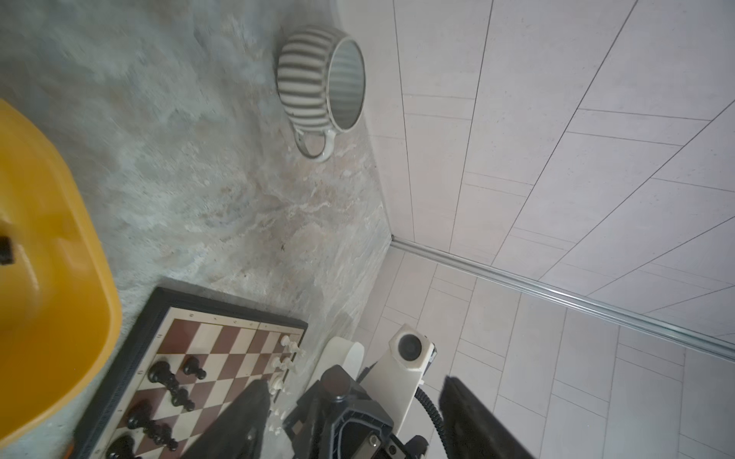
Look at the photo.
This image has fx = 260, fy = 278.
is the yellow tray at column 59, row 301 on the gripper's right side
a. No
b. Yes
a. No
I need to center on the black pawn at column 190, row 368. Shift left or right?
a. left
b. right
a. left
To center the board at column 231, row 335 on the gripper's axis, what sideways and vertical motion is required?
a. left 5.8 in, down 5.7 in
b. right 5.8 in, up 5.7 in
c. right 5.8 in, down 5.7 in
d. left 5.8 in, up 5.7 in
a. left 5.8 in, down 5.7 in
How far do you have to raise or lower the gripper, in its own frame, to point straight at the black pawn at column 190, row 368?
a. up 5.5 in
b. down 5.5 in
b. down 5.5 in
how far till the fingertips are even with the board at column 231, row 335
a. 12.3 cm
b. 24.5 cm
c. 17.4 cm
c. 17.4 cm
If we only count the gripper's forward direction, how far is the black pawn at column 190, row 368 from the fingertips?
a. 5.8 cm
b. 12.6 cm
b. 12.6 cm
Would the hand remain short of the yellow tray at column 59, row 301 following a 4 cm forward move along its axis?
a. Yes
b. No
a. Yes
